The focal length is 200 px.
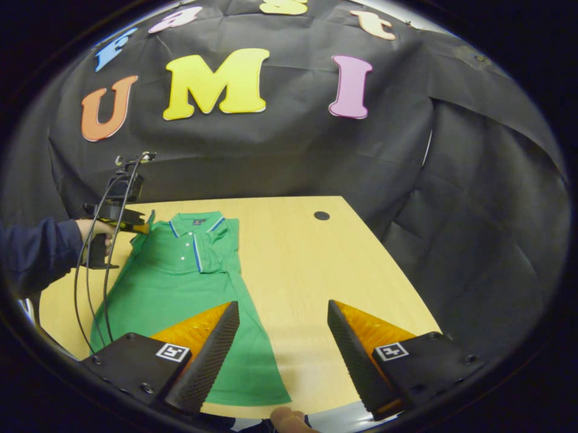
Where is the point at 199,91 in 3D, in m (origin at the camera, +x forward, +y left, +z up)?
(0.451, 0.281, 0.461)

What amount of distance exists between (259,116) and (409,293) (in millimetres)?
706

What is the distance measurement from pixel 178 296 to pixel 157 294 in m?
0.052

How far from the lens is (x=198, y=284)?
1.164 feet

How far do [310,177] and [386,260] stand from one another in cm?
43.3

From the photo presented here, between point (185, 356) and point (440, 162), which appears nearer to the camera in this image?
point (185, 356)

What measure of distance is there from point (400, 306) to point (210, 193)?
28.43 inches

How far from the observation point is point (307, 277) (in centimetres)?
41.3

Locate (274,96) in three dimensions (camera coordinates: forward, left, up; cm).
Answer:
(51.0, 4.3, 43.8)

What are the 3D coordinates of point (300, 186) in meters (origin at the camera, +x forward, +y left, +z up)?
(0.738, -0.043, 0.130)

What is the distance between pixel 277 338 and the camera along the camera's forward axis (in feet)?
0.901

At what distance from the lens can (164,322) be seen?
255 millimetres

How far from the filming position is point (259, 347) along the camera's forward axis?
0.253 metres

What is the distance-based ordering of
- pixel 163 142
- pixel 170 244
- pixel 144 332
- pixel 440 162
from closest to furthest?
1. pixel 144 332
2. pixel 170 244
3. pixel 163 142
4. pixel 440 162

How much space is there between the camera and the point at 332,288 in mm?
386

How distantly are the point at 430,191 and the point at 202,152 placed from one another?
36.98 inches

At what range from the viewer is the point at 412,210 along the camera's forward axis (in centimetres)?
80.1

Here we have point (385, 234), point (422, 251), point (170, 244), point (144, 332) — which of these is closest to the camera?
point (144, 332)

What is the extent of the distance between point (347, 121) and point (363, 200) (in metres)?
0.396

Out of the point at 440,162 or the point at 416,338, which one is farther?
the point at 440,162

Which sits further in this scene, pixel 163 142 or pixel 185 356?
pixel 163 142

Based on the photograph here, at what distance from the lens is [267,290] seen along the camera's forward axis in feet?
1.218

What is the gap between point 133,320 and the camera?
0.234 metres
